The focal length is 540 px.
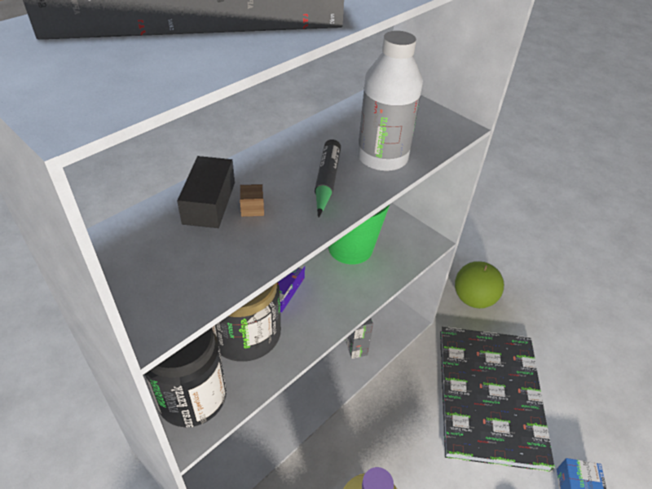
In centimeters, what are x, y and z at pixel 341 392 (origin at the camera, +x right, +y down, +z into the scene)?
(2.4, 22.2, 80.7)

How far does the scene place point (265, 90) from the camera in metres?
1.419

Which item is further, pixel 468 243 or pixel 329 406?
pixel 468 243

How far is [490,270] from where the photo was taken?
2.954ft

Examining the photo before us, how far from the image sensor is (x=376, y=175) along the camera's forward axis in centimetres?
56.1

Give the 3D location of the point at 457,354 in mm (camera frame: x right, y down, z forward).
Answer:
(209, 174, 853)

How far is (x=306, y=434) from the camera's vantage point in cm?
75.8

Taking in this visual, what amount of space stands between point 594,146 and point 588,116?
13.9 centimetres

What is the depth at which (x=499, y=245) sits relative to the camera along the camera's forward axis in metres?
1.049

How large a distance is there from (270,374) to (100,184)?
2.342 ft

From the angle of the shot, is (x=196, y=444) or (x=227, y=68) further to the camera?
(x=196, y=444)

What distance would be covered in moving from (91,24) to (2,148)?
94mm

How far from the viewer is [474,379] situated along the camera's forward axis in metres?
0.822

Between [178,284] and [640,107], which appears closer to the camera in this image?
[178,284]

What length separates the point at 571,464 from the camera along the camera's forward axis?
711 mm

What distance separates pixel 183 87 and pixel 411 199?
0.528 meters

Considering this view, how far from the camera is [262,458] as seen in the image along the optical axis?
0.732m
